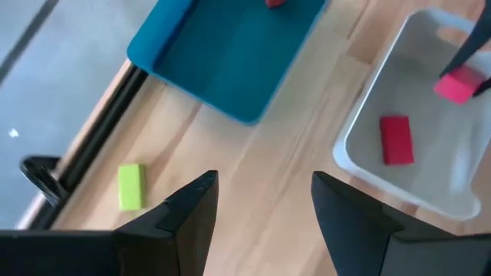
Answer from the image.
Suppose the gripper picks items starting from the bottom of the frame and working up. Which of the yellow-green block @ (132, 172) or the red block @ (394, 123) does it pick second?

the red block

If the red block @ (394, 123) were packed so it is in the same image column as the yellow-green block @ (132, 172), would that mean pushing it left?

yes

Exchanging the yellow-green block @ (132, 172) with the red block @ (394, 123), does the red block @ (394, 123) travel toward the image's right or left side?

left

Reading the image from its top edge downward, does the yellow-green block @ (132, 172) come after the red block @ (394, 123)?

yes

